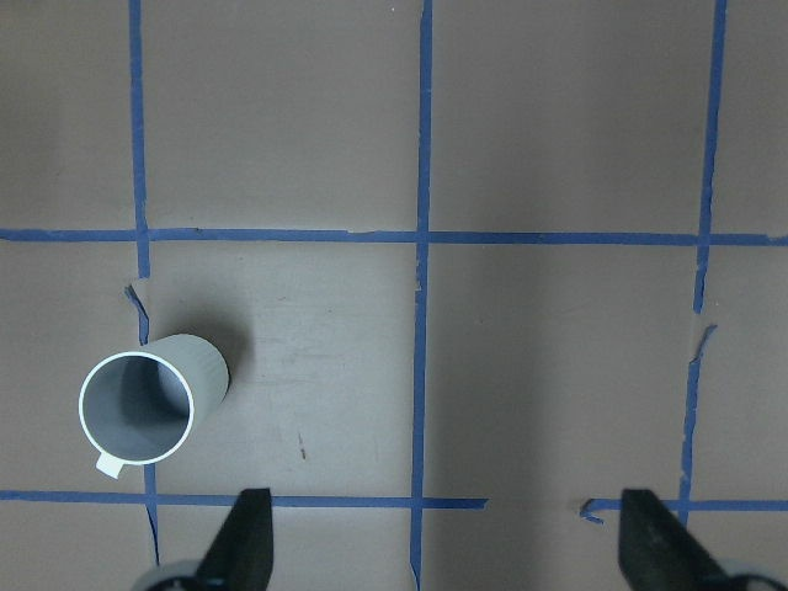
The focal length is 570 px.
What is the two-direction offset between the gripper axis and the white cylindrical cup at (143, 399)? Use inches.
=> You'd move 9.0 in to the left and 2.5 in down.
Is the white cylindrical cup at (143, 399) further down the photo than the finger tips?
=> No.
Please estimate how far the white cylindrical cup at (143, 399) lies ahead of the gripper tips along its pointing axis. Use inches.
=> Close to 12.3 in.
